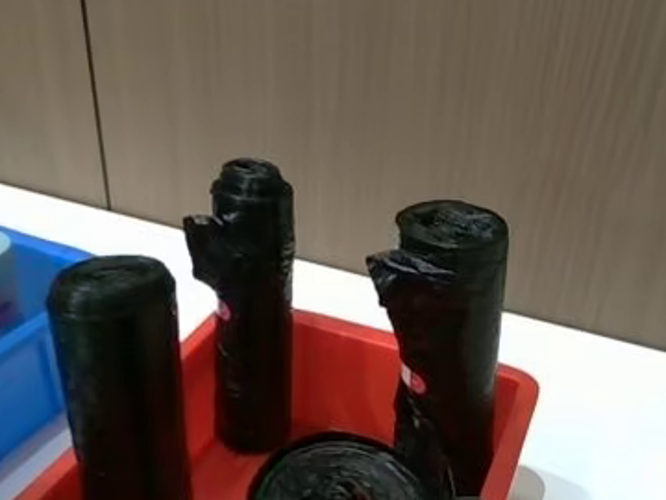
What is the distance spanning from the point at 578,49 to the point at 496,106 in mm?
61

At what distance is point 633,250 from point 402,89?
0.192 metres

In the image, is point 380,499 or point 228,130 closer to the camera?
point 380,499

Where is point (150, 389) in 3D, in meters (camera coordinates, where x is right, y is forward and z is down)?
(-0.065, 0.253, 0.050)

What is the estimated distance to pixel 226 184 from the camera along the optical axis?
0.345 m

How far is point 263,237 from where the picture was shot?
341 mm

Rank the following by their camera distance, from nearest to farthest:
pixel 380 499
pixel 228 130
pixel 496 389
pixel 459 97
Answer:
pixel 380 499 → pixel 496 389 → pixel 459 97 → pixel 228 130

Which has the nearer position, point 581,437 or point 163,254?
point 581,437

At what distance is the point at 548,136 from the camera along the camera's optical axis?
0.496m

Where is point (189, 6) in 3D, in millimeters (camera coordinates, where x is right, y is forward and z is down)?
(-112, 570, -188)

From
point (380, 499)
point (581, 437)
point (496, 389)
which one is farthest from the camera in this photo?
point (581, 437)

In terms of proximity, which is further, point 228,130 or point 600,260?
point 228,130

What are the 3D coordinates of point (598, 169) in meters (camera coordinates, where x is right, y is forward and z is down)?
(0.172, 0.492, -0.052)

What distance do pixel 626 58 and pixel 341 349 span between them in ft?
0.820

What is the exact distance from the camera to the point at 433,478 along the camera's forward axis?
169 mm

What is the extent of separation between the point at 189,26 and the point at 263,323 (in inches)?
12.26

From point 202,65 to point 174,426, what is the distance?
1.264 ft

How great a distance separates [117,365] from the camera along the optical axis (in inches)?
9.55

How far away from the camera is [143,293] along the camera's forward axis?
243mm

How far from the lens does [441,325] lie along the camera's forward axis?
302mm

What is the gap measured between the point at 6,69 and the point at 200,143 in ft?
0.715

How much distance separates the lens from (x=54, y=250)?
1.511 feet

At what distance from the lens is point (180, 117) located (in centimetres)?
61.6
